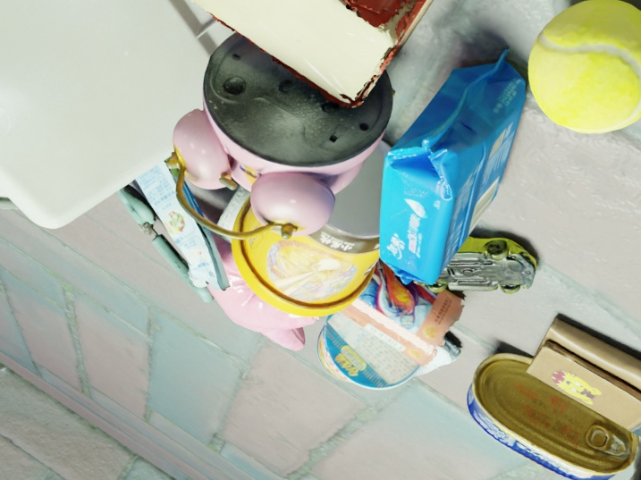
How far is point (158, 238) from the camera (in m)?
0.87
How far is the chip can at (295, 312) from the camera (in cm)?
71.1
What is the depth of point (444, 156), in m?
0.48
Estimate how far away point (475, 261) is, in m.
0.62
